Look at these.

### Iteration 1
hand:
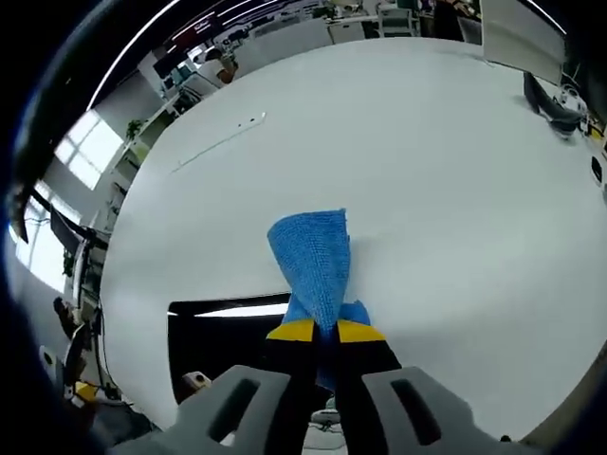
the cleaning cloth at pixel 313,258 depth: 4.5 in

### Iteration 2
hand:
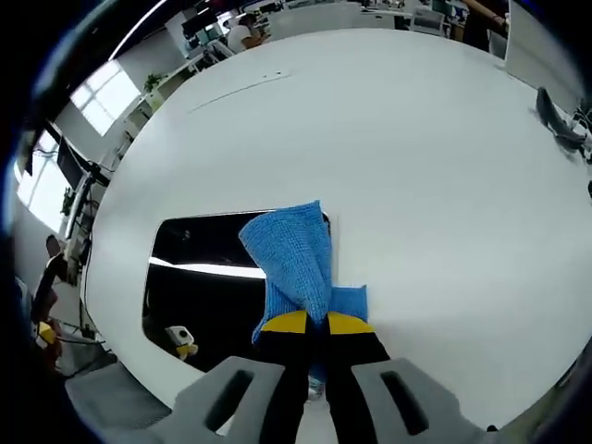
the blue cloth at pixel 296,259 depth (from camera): 4.4 in
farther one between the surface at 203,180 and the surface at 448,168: the surface at 203,180
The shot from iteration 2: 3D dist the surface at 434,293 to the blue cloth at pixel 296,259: 4.2 in
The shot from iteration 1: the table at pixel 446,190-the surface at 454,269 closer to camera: the surface at 454,269
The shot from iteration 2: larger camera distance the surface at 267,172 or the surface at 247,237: the surface at 267,172
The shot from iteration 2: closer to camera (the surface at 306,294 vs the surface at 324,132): the surface at 306,294
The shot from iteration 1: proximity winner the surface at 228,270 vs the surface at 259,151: the surface at 228,270
